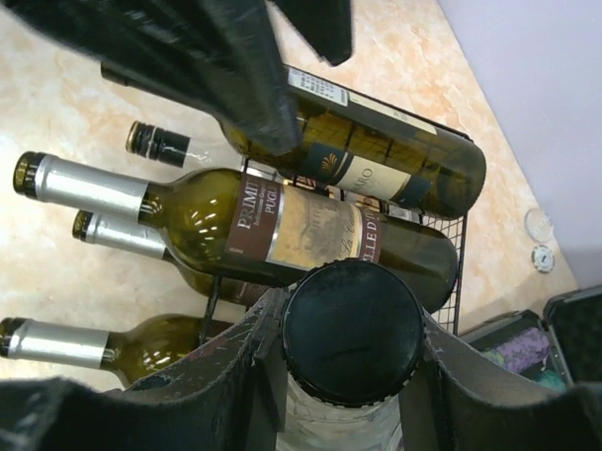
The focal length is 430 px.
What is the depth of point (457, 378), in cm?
7.4
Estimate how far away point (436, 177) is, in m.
0.341
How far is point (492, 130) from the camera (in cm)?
62.4
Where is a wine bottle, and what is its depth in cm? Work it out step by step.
Location: (253, 231)
Edges: (13, 176), (457, 273)
Apparent size = √((457 − 13)² + (273 − 176)²) = 454 px
True size ≈ 29.3 cm
Depth = focal length × true size ÷ apparent size = 430 × 29.3 ÷ 454 = 27.8 cm
